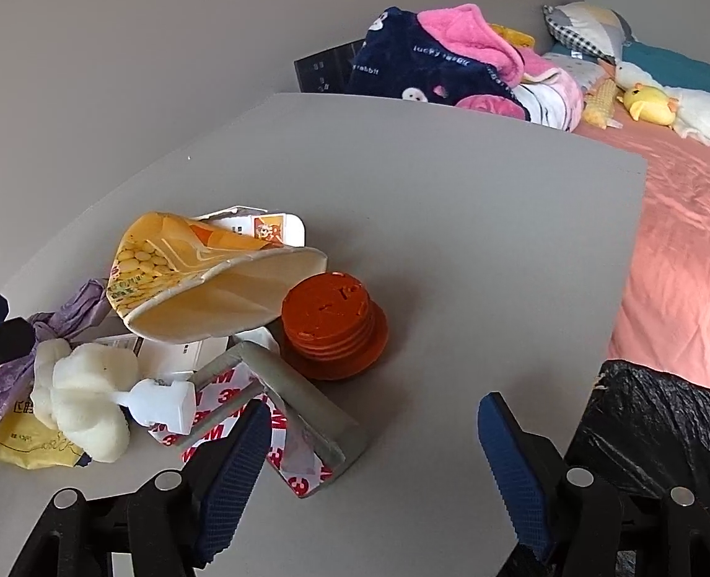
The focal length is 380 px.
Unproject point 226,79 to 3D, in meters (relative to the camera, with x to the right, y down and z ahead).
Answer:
(-0.177, -0.285, 0.443)

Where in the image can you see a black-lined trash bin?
(702, 449)

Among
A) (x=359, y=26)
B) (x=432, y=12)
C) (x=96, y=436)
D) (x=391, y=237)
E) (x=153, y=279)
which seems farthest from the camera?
(x=359, y=26)

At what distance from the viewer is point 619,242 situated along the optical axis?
0.611 feet

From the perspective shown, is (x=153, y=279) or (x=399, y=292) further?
(x=399, y=292)

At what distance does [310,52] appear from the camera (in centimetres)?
52.2

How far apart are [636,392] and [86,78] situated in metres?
0.600

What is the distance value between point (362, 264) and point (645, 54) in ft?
5.923

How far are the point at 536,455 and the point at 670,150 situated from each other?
3.988ft

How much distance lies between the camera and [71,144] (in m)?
0.320

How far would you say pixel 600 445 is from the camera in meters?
0.255

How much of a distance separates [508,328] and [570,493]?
10.5 centimetres

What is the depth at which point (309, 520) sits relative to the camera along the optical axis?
4.66 inches

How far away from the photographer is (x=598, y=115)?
2.938ft

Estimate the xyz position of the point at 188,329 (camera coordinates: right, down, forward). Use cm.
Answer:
(-5.9, 1.4, 12.4)

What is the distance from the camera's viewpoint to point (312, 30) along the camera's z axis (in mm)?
503

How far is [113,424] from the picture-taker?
11.7 cm

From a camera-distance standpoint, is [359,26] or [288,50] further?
[359,26]
